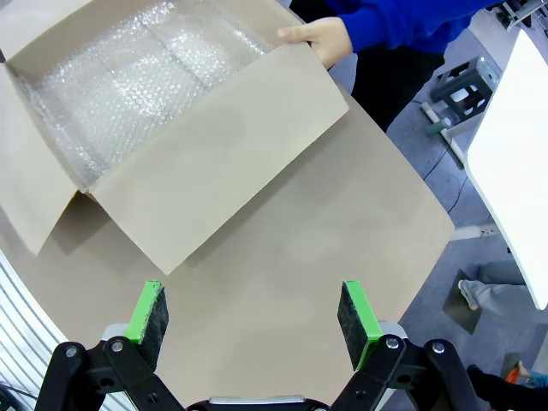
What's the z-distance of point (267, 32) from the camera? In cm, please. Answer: ~43.7 centimetres
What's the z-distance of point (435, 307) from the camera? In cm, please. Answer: ~154.5 centimetres
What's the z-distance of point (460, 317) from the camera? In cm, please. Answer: ~158.6 centimetres
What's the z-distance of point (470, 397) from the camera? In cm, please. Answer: ~6.7 centimetres
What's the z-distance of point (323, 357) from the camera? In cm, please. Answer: ~43.1 centimetres
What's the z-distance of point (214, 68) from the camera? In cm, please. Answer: ~43.3 centimetres
